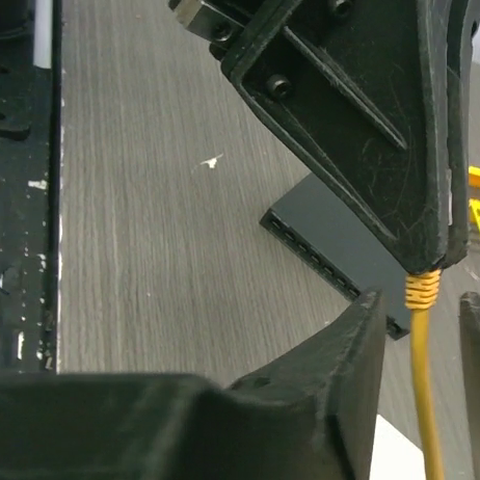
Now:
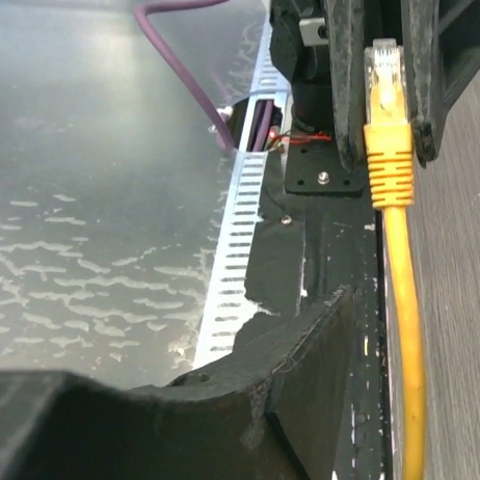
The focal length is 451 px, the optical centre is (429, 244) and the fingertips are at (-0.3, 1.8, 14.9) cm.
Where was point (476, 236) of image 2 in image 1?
[194, 211]
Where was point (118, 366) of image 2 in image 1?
out of view
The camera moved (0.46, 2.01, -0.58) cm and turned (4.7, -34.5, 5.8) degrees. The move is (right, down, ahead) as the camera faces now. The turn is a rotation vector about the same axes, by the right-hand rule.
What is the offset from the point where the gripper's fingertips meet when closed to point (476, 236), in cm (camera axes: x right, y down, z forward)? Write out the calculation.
Match in image 1: (194, 211)
Lens distortion: small
Without the rotation = (194, 211) rotated by (-4.7, 34.5, -5.8) degrees = (484, 259)
Disparity in y = 259 - 236 = 23 px
Pixels from centre = 259 - 244 = 15 px
Depth = (focal length · move down - pixels from centre · move ahead) / disparity = (451 · 2.01 - 15 · (-0.58)) / 23 = (906.51 - (-8.7)) / 23 = 915.21 / 23 = 39.8 cm
Right of the camera = (x - centre x) · depth / focal length = (476 - 429) · 39.8 / 451 = 4.1 cm
Down from the camera = (y - centre y) · depth / focal length = (236 - 244) · 39.8 / 451 = -0.7 cm
Offset = (right, down, depth) - fingertips = (4.1, -0.7, 39.8) - (-0.3, 1.8, 14.9) = (4.4, -2.5, 24.9) cm
Would closing now pinch that exact spot? no
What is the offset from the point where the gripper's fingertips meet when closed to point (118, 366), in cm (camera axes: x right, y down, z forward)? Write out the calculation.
Match in image 1: out of view, so can't triangulate
Depth by eye ≈ 29.9 cm
Right of the camera ≈ -20.9 cm
Down from the camera ≈ 8.2 cm
Offset = (right, down, depth) - fingertips = (-20.9, 8.2, 29.9) - (-0.3, 1.8, 14.9) = (-20.6, 6.4, 15.0) cm
Would closing now pinch that exact spot? no
